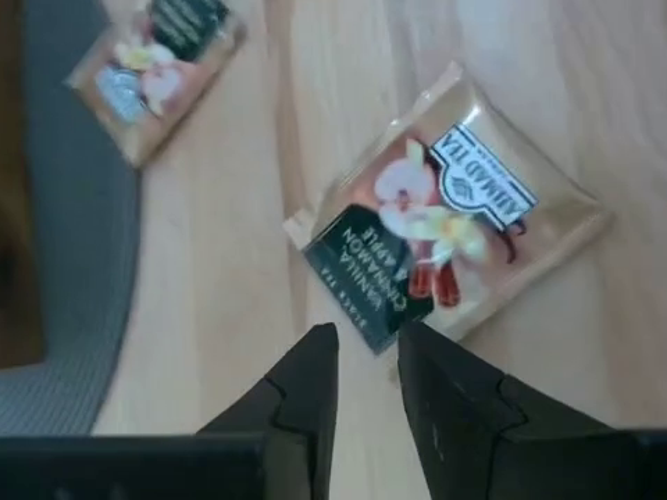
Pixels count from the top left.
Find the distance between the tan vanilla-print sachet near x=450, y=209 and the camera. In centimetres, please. 13.2 cm from the camera.
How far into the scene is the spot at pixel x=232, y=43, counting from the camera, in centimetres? I'd say 17.7 cm.
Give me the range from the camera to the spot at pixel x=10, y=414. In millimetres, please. I'd estimate 234 mm.
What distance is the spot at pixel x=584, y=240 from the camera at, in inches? It's roughly 4.6 in from the lens.
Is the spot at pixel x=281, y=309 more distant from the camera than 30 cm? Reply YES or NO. NO
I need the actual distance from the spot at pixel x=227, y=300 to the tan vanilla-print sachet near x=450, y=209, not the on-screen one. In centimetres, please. 9.0 cm
